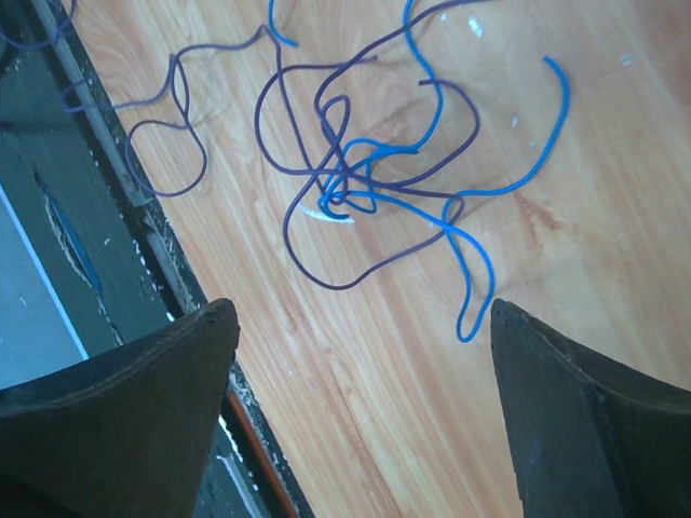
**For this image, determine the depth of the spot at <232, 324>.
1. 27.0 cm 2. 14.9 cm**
2.

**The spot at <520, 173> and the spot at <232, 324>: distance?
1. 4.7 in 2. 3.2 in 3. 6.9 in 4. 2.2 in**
1.

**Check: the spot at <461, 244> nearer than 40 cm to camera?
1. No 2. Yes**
2.

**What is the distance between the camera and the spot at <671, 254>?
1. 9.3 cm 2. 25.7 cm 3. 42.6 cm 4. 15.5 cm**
4.

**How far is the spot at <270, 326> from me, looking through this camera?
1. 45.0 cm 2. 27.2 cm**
2.

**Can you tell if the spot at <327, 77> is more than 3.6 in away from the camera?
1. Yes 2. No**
1.

